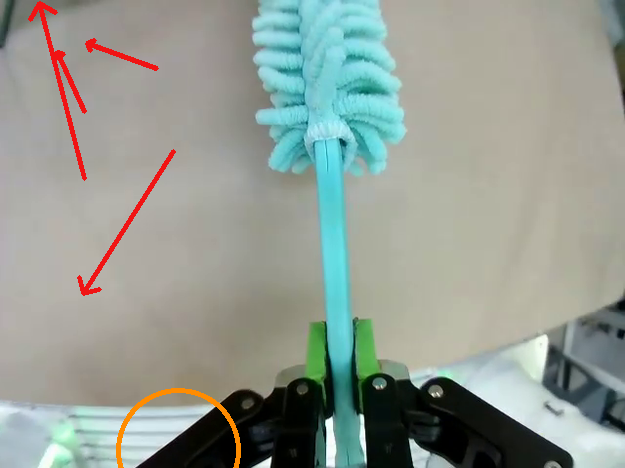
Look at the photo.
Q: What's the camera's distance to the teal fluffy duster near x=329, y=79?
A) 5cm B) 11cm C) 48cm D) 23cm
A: B
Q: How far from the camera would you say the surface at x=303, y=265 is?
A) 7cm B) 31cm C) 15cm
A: B
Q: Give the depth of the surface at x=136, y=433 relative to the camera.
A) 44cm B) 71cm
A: A
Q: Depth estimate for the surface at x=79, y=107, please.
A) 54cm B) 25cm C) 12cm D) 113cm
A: B
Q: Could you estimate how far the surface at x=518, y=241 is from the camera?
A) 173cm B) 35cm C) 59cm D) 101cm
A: B
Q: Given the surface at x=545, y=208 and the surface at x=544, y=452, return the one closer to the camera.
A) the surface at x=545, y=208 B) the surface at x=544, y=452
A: B
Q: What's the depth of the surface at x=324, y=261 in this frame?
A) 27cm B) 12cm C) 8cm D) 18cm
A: B
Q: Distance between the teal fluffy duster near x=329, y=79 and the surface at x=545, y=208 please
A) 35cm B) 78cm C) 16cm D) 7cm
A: A
